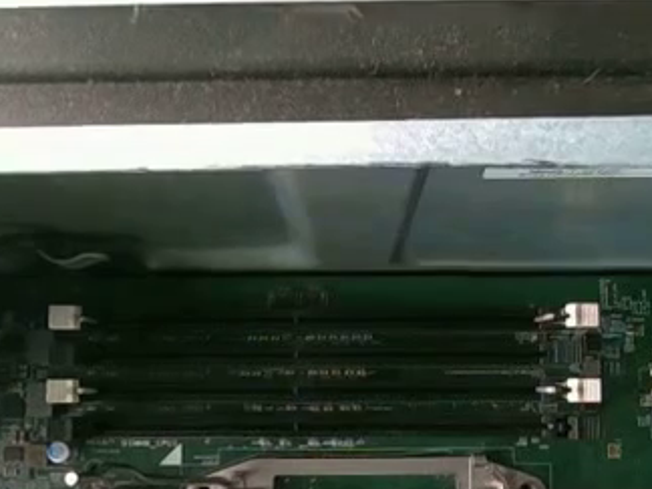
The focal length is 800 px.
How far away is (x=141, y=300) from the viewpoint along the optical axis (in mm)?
237

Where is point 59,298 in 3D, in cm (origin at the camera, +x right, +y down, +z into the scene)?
(-7.9, 1.6, 23.7)

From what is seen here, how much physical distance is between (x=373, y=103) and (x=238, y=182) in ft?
0.214

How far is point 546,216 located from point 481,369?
7.2 cm

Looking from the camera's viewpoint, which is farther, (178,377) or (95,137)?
(178,377)

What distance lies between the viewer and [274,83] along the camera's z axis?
0.295ft

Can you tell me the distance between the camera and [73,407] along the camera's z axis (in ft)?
0.748

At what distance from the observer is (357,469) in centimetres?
22.4

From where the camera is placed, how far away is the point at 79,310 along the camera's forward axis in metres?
0.223

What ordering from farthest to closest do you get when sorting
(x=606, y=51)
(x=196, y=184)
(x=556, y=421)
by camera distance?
(x=556, y=421), (x=196, y=184), (x=606, y=51)

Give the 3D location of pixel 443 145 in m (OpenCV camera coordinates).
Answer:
(0.013, -0.011, 0.089)

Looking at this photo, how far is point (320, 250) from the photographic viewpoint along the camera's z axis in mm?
208

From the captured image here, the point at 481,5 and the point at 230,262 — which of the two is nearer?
the point at 481,5

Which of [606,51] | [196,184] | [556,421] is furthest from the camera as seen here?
[556,421]

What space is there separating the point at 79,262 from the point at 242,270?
4.7 cm

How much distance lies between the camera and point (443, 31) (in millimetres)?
89

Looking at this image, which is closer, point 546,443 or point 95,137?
point 95,137

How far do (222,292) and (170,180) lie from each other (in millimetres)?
83

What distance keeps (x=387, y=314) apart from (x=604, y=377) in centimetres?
6.6

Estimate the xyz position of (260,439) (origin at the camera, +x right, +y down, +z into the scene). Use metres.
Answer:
(-0.019, 0.057, 0.228)

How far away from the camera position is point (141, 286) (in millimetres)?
238

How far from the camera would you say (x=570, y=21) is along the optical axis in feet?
0.291

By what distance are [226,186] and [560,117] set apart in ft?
0.261
